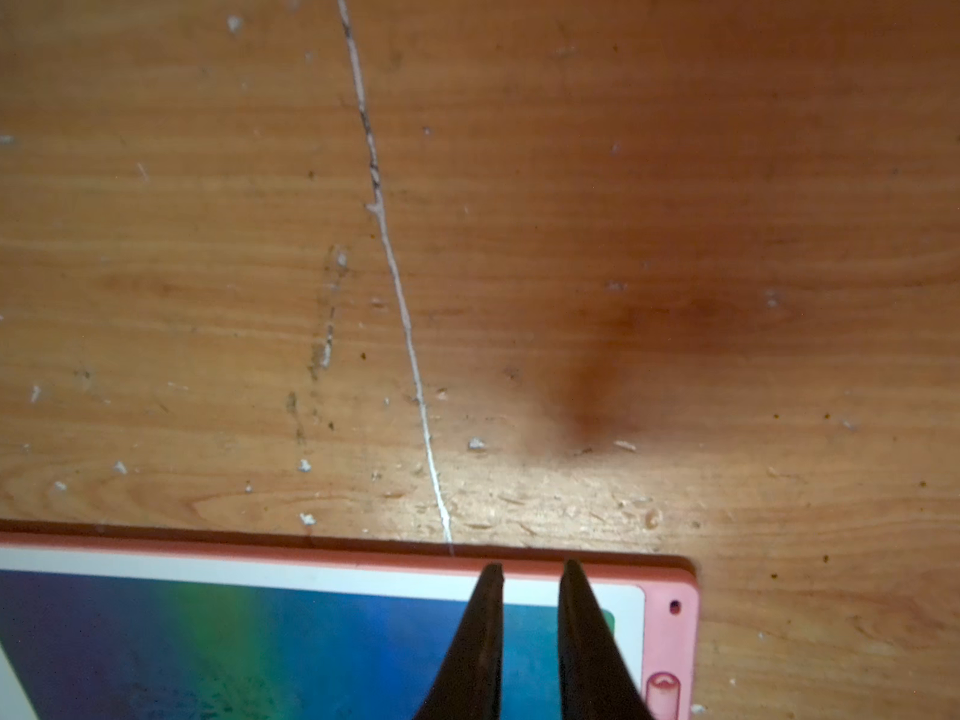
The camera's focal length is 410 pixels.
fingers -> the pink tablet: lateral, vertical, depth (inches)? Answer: left: 6.1 inches, down: 2.5 inches, forward: 1.1 inches
